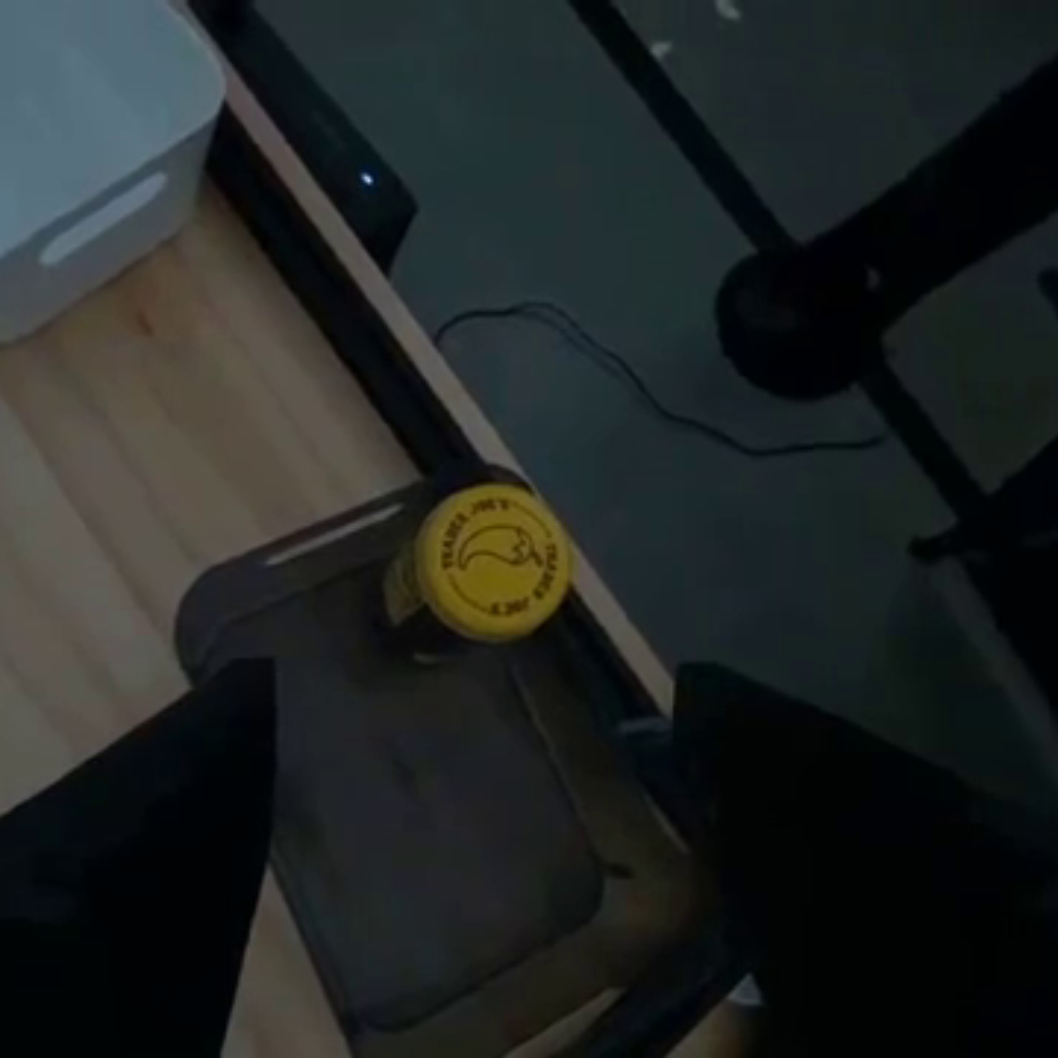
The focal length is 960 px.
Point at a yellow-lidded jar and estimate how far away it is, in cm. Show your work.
Position in the image: (480, 577)
Endpoints: (458, 493), (491, 642)
Apparent span = sqrt((491 - 458)**2 + (642 - 493)**2) = 153 px
Actual span ~ 4.8 cm
Depth = focal length * actual span / apparent span = 960 * 4.8 / 153 = 30.1 cm
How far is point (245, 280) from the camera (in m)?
0.43
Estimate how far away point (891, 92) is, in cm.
164.4
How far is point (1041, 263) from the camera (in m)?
1.64
